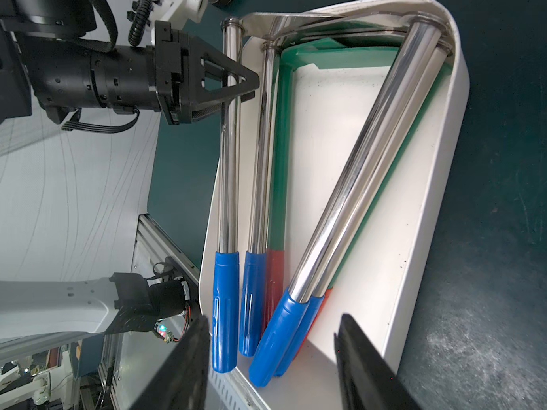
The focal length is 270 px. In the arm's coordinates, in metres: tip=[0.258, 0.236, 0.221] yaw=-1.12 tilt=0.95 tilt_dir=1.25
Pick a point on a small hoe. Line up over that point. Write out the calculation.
Small hoe: pixel (228, 178)
Where the gripper would land: (406, 277)
Gap right in the picture ≈ -0.154 m
Gap up in the picture ≈ 0.080 m
Picture right, in the arm's axes = (cos(yaw), sin(yaw)) = (cos(-1.12), sin(-1.12)) = (0.436, -0.900)
Picture up, in the arm's axes = (-sin(yaw), cos(yaw)) = (0.900, 0.436)
Move = gap right × picture right + gap up × picture up = -0.154 × (0.436, -0.900) + 0.080 × (0.900, 0.436) = (0.005, 0.173) m
Target = tip + move = (0.258, 0.236) + (0.005, 0.173) = (0.263, 0.409) m
Distance to move = √(0.005² + 0.173²) = 0.173 m
Lined up before the move (within 0.02 m)? 0.173 ≥ 0.02, so no
